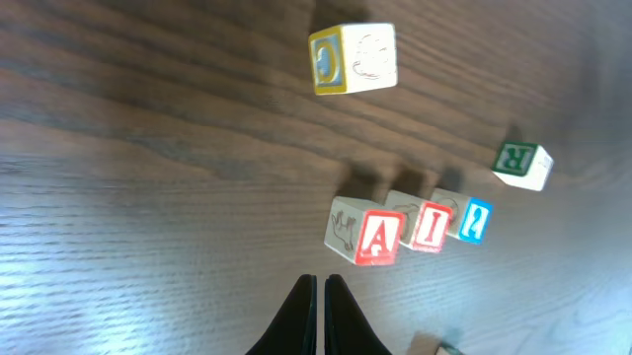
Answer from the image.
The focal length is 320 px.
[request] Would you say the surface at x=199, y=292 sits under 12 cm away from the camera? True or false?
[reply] False.
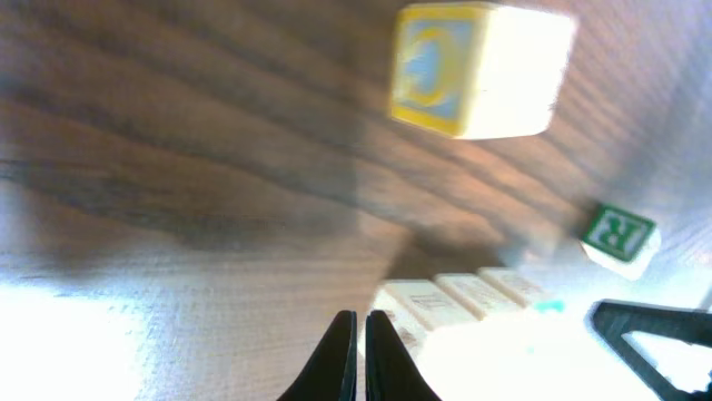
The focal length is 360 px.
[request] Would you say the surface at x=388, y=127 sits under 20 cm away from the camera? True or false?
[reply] True.
